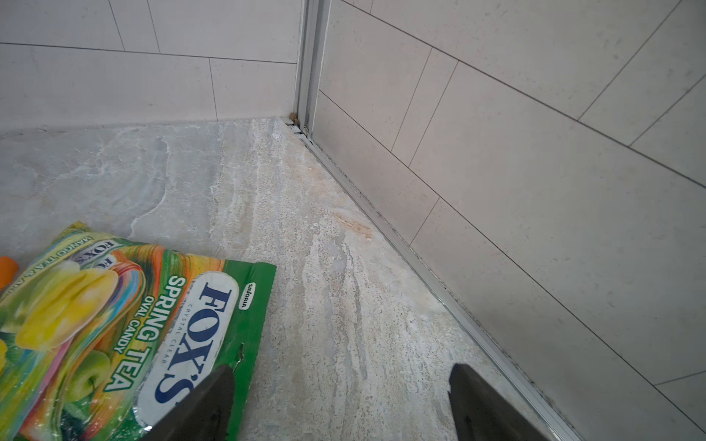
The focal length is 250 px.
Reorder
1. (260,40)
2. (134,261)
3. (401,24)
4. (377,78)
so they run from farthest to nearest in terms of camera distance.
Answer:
(260,40) → (377,78) → (401,24) → (134,261)

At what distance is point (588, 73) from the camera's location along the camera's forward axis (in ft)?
0.56

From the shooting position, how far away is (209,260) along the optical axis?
0.696 feet

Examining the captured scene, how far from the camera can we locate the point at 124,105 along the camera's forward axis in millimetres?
344

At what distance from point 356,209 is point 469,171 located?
13.5 centimetres

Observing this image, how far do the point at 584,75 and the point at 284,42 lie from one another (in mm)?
391

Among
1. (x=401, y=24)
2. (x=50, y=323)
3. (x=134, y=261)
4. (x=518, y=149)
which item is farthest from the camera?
(x=401, y=24)

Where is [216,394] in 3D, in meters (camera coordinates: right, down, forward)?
(-0.041, 0.049, 0.081)

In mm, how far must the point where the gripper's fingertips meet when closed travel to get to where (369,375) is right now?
122

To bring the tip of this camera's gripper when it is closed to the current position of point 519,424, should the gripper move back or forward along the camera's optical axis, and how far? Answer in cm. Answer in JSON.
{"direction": "back", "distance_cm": 3.1}

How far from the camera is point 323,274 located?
0.25m

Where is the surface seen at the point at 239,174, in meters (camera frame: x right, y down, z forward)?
(-0.131, -0.076, 0.320)

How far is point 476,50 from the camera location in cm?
22.2

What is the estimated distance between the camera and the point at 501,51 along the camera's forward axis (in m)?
0.21

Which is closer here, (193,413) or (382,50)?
(193,413)

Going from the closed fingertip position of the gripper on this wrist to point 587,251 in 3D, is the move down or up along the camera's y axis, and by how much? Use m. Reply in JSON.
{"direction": "up", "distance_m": 0.040}

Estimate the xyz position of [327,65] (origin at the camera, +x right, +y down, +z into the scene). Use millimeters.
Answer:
(-21, -259, 399)

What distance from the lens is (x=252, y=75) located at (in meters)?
0.41

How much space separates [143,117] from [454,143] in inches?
16.84

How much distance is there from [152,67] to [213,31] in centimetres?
9.6

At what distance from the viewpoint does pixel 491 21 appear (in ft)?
0.68

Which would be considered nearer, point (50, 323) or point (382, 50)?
point (50, 323)

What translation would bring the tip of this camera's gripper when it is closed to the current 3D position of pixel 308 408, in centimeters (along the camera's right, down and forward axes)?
(-2.2, 6.4, 8.2)

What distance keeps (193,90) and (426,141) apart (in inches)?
14.04

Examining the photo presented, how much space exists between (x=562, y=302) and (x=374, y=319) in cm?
16.5

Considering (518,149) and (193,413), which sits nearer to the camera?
(193,413)

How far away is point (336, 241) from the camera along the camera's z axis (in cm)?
28.4
